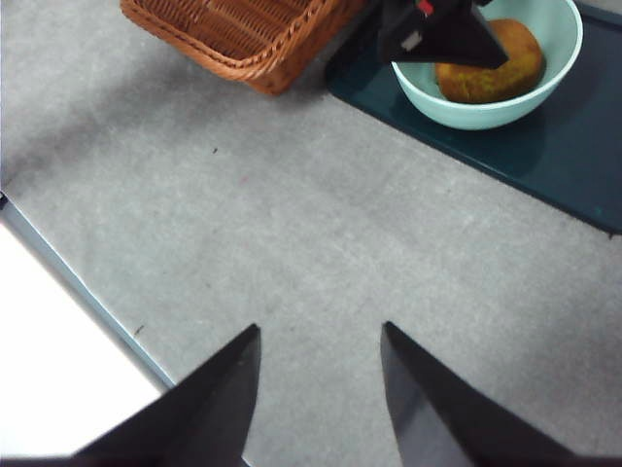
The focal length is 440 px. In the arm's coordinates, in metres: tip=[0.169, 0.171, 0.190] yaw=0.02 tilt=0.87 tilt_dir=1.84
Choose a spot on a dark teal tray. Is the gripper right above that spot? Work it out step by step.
Dark teal tray: pixel (560, 155)
Going straight down, the gripper lands at: (394, 401)
Error right in the image ~ 0.125 m
Error up in the image ~ 0.156 m
Image right, in the arm's axes = (cos(yaw), sin(yaw)) = (cos(0.02), sin(0.02)) = (1.000, 0.020)
Image up, in the arm's axes = (-sin(yaw), cos(yaw)) = (-0.020, 1.000)
Move = error right * image right + error up * image up = 0.125 * (1.000, 0.020) + 0.156 * (-0.020, 1.000) = (0.122, 0.159) m
Target = tip + move = (0.169, 0.171) + (0.122, 0.159) = (0.291, 0.330) m
Distance to move = sqrt(0.122**2 + 0.159**2) = 0.200 m
Lined up (within 0.02 m)? 0.200 >= 0.02, so no
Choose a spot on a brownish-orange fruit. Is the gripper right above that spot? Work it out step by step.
Brownish-orange fruit: pixel (467, 85)
Going straight down, the gripper lands at: (394, 401)
Error right in the image ~ 0.069 m
Error up in the image ~ 0.196 m
Image right, in the arm's axes = (cos(yaw), sin(yaw)) = (cos(0.02), sin(0.02)) = (1.000, 0.020)
Image up, in the arm's axes = (-sin(yaw), cos(yaw)) = (-0.020, 1.000)
Move = error right * image right + error up * image up = 0.069 * (1.000, 0.020) + 0.196 * (-0.020, 1.000) = (0.065, 0.197) m
Target = tip + move = (0.169, 0.171) + (0.065, 0.197) = (0.234, 0.368) m
Distance to move = sqrt(0.065**2 + 0.197**2) = 0.207 m
Lined up (within 0.02 m)? 0.207 >= 0.02, so no
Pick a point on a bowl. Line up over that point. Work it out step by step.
Bowl: pixel (554, 19)
Going straight down, the gripper lands at: (394, 401)
Error right in the image ~ 0.130 m
Error up in the image ~ 0.231 m
Image right, in the arm's axes = (cos(yaw), sin(yaw)) = (cos(0.02), sin(0.02)) = (1.000, 0.020)
Image up, in the arm's axes = (-sin(yaw), cos(yaw)) = (-0.020, 1.000)
Move = error right * image right + error up * image up = 0.130 * (1.000, 0.020) + 0.231 * (-0.020, 1.000) = (0.125, 0.234) m
Target = tip + move = (0.169, 0.171) + (0.125, 0.234) = (0.294, 0.405) m
Distance to move = sqrt(0.125**2 + 0.234**2) = 0.265 m
Lined up already (within 0.02 m)? 0.265 >= 0.02, so no
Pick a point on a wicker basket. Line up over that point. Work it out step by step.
Wicker basket: pixel (243, 49)
Going straight down, the gripper lands at: (394, 401)
Error right in the image ~ -0.114 m
Error up in the image ~ 0.305 m
Image right, in the arm's axes = (cos(yaw), sin(yaw)) = (cos(0.02), sin(0.02)) = (1.000, 0.020)
Image up, in the arm's axes = (-sin(yaw), cos(yaw)) = (-0.020, 1.000)
Move = error right * image right + error up * image up = -0.114 * (1.000, 0.020) + 0.305 * (-0.020, 1.000) = (-0.120, 0.303) m
Target = tip + move = (0.169, 0.171) + (-0.120, 0.303) = (0.049, 0.474) m
Distance to move = sqrt((-0.120)**2 + 0.303**2) = 0.326 m
Lined up already (within 0.02 m)? 0.326 >= 0.02, so no
